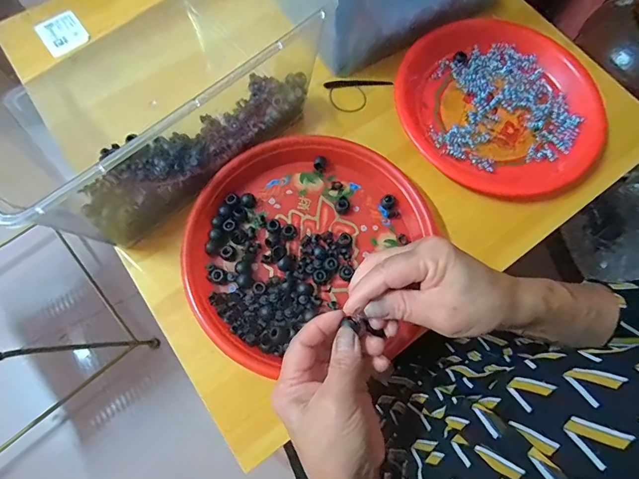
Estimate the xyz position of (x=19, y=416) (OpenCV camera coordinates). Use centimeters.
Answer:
(-69.5, 41.1, 87.9)

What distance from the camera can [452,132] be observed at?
1.410 feet

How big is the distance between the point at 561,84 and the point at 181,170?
44.8cm

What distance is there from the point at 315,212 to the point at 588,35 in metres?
0.893

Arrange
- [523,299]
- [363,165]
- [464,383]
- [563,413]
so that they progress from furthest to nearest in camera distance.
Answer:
[363,165] > [464,383] > [523,299] > [563,413]

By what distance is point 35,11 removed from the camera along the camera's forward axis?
482 mm

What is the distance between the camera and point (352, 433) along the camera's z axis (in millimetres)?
241

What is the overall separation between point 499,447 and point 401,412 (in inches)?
5.69

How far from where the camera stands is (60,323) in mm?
859

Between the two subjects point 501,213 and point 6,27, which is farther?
point 6,27

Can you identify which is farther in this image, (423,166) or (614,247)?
(614,247)

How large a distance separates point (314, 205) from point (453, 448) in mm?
250

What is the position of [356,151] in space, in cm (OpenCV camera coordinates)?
(3.8, -9.2, 39.7)

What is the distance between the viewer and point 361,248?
0.389 meters

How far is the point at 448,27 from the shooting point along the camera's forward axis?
45.8 centimetres

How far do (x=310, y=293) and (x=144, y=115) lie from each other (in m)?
0.280

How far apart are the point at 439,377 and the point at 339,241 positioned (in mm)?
159

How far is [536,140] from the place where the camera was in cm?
43.5

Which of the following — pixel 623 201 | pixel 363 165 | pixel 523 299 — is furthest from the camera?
pixel 623 201

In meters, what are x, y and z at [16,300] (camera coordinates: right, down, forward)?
(-0.660, 0.134, 0.825)

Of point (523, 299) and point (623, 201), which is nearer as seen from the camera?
point (523, 299)

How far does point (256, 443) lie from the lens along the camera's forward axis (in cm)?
33.2

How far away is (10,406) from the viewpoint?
0.876 metres
